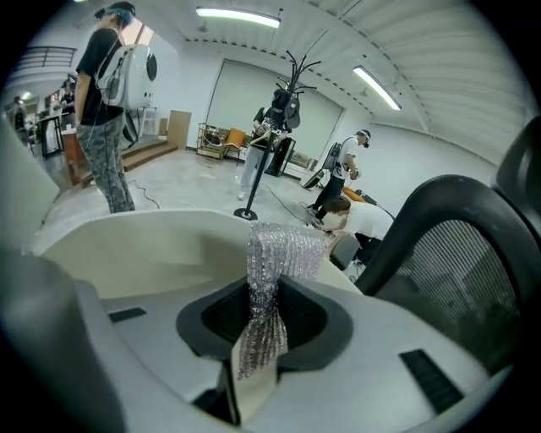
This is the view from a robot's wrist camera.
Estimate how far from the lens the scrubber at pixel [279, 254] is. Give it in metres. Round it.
The scrubber at pixel [279, 254] sits about 0.1m away.
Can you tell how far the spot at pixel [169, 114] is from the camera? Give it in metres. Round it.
Maybe 2.2m.
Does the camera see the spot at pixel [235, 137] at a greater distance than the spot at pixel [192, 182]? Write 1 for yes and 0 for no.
1
